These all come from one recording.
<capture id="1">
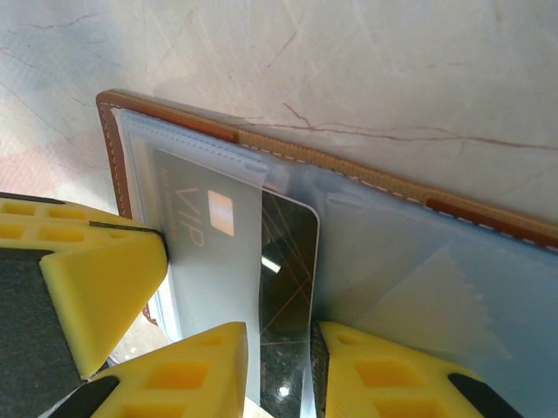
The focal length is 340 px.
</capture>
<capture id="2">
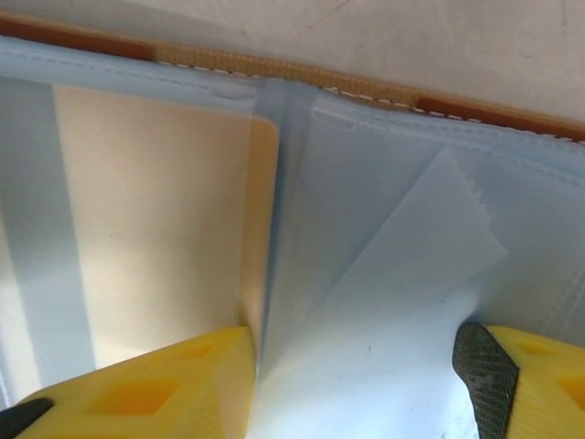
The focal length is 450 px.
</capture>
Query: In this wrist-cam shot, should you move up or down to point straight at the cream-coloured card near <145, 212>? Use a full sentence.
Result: To line up on the cream-coloured card near <145, 212>, the camera view shows the gripper should go up.
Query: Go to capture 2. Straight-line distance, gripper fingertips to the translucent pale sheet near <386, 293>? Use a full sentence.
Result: From the end effector fingertips to the translucent pale sheet near <386, 293> it is 19 millimeters.
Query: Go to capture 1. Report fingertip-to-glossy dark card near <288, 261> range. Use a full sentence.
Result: The distance from the fingertips to the glossy dark card near <288, 261> is 24 millimeters.
